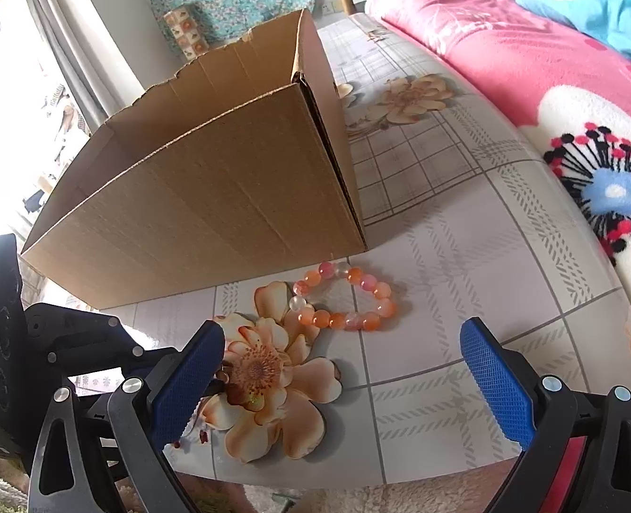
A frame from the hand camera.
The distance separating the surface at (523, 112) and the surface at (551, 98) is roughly 30 millimeters.
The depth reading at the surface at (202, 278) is 195 millimeters.
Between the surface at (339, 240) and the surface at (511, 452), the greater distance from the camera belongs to the surface at (339, 240).
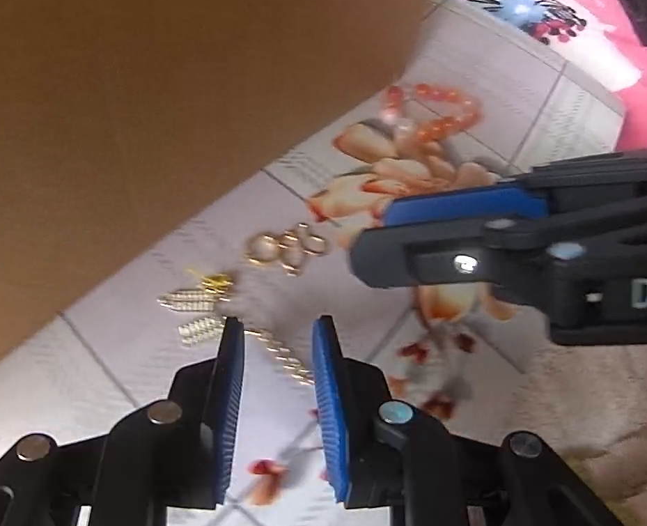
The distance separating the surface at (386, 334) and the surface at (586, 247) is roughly 86 millimeters.
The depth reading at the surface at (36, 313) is 116 millimeters.
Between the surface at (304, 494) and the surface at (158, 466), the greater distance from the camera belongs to the surface at (304, 494).
